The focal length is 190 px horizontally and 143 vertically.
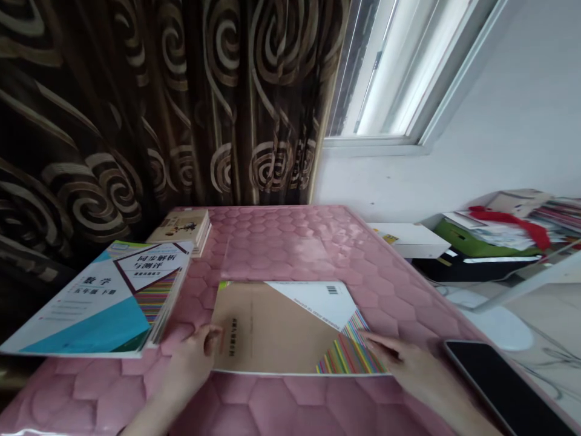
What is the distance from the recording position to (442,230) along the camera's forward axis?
143.5 cm

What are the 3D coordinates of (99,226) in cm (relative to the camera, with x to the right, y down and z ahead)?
(-46.0, 2.9, 37.0)

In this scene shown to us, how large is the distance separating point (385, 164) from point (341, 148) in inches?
10.13

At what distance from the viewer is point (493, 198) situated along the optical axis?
1.399 m

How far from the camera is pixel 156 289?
0.329m

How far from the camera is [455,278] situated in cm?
142.0

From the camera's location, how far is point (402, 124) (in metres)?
1.116

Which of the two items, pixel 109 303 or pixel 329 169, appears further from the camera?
pixel 329 169

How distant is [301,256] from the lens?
586mm

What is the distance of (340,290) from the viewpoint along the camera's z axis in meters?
0.478

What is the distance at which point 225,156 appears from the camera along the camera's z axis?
26.02 inches

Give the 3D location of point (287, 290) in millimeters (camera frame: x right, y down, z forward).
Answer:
(-11, 226, 460)

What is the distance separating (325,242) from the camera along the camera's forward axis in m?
0.665

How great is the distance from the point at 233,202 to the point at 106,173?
1.754 ft

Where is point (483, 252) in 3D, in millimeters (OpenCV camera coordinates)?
(1012, 252, 1309)

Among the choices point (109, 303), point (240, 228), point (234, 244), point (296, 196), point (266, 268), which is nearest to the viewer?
point (109, 303)

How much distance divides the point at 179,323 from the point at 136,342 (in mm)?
117

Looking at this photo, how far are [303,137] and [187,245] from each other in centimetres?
62.8

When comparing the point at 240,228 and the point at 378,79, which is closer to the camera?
the point at 240,228

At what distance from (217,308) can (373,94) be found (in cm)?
146.1

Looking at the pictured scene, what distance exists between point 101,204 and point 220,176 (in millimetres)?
439

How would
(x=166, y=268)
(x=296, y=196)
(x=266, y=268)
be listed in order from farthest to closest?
(x=296, y=196) > (x=266, y=268) > (x=166, y=268)

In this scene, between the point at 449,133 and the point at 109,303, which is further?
the point at 449,133
